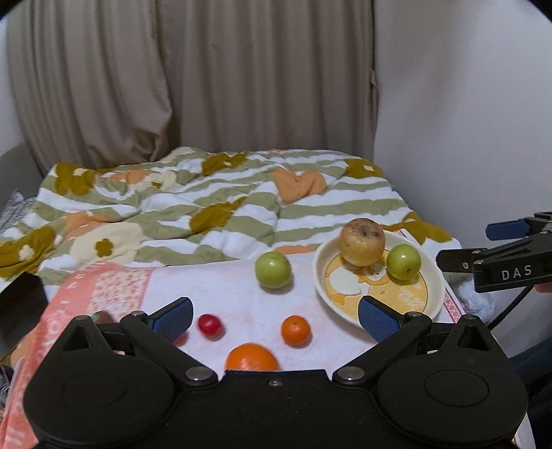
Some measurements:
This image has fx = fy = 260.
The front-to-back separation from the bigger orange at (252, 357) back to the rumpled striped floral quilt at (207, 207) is 0.614 m.
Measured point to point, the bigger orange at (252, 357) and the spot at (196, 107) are 1.330 m apart.
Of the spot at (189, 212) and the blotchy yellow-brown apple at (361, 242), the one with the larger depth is the spot at (189, 212).
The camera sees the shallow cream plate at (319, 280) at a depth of 0.343 m.
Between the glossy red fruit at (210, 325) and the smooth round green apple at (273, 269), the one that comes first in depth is the glossy red fruit.
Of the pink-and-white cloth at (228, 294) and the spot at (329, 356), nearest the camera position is the spot at (329, 356).
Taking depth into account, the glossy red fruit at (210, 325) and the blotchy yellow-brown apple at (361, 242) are 0.230 m apart.
